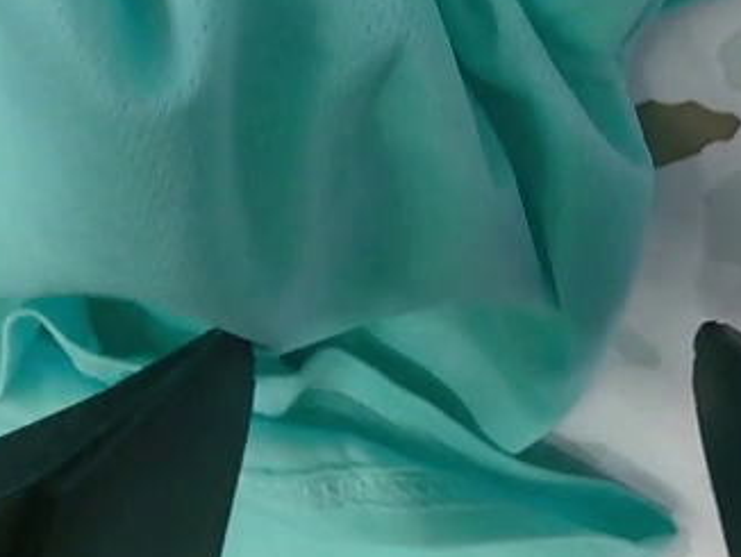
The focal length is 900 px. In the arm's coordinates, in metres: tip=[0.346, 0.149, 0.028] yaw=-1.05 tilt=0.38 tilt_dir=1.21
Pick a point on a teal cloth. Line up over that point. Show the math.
Teal cloth: pixel (176, 7)
Going straight down, the gripper lands at: (485, 311)
Gap right in the picture ≈ -0.028 m
Gap up in the picture ≈ 0.063 m
Picture right, in the arm's axes = (cos(yaw), sin(yaw)) = (cos(-1.05), sin(-1.05)) = (0.498, -0.867)
Picture up, in the arm's axes = (-sin(yaw), cos(yaw)) = (0.867, 0.498)
Move = gap right × picture right + gap up × picture up = -0.028 × (0.498, -0.867) + 0.063 × (0.867, 0.498) = (0.041, 0.056) m
Target = tip + move = (0.346, 0.149) + (0.041, 0.056) = (0.387, 0.205) m
Length of the move = √(0.041² + 0.056²) = 0.069 m
Lined up to begin with (within 0.02 m)? 0.069 ≥ 0.02, so no
